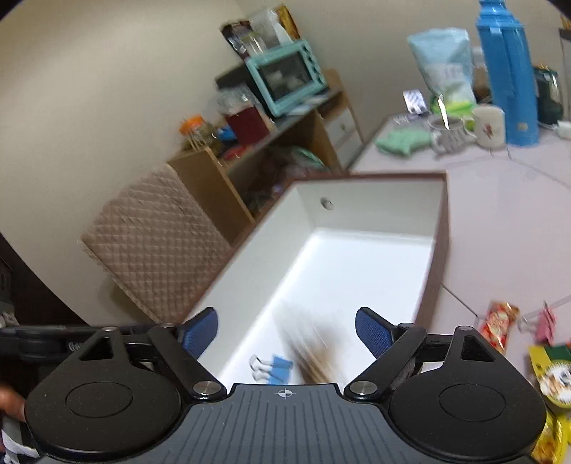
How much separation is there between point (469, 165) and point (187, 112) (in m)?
1.100

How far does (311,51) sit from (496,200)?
1.188m

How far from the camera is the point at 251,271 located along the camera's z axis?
374 mm

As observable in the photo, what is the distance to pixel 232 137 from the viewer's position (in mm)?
1090

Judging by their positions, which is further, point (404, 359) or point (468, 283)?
point (468, 283)

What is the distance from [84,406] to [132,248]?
87.0cm

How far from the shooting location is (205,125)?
0.981 meters

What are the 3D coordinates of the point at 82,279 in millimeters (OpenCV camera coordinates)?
(-798, 128, 818)

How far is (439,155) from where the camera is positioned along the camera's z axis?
1.643 feet

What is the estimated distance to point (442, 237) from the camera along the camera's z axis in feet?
0.820

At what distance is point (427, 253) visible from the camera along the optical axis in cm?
34.2

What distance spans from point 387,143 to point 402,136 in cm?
4.4

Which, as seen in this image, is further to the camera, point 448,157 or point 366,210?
point 448,157

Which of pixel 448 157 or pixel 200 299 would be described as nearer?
pixel 200 299

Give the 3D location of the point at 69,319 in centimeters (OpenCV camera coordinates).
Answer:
(-89.9, 29.9, 80.3)

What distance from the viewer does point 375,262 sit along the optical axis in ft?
1.231

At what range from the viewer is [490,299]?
0.250 m
